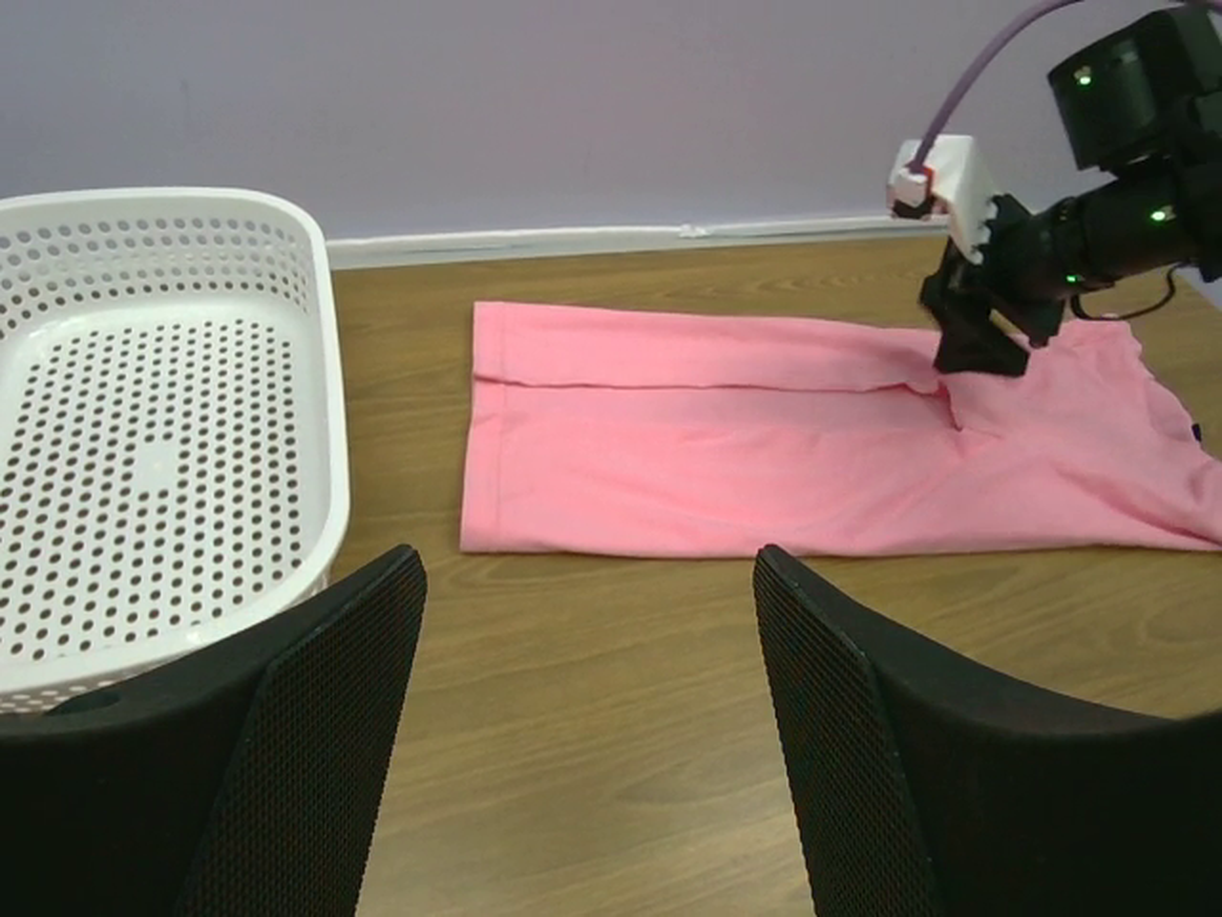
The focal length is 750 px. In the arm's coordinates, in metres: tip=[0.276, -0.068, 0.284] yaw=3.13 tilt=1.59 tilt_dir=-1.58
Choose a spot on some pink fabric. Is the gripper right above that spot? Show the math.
Pink fabric: at (638, 434)
Spot straight below the gripper: (530, 869)
Offset right in the picture: about 0.057 m
Offset up in the picture: about 0.285 m
Picture right, in the arm's axes = (cos(yaw), sin(yaw)) = (cos(3.13), sin(3.13)) = (-1.000, 0.012)
Picture up, in the arm's axes = (-sin(yaw), cos(yaw)) = (-0.012, -1.000)
Move = offset right * picture right + offset up * picture up = 0.057 * (-1.000, 0.012) + 0.285 * (-0.012, -1.000) = (-0.060, -0.284) m
New position = tip + move = (0.276, -0.068) + (-0.060, -0.284) = (0.216, -0.352) m
Length of the move = sqrt((-0.060)^2 + (-0.284)^2) = 0.290 m
Lined up (within 0.02 m)? 0.290 >= 0.02, so no
